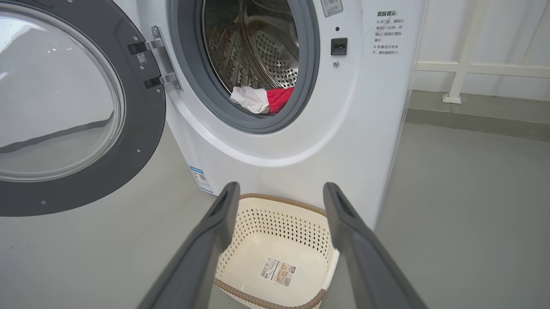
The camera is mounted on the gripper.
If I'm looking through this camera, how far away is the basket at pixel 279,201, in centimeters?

The camera is 54.6 centimeters from the basket at pixel 279,201.

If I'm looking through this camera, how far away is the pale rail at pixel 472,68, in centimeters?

The camera is 92.7 centimeters from the pale rail at pixel 472,68.

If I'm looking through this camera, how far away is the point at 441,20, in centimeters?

The camera is 93.0 centimeters from the point at 441,20.

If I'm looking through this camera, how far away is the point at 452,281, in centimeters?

The camera is 46.3 centimeters from the point at 452,281.

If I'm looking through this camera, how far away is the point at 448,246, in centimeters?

The camera is 52.8 centimeters from the point at 448,246.

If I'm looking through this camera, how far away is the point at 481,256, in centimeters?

The camera is 49.4 centimeters from the point at 481,256.

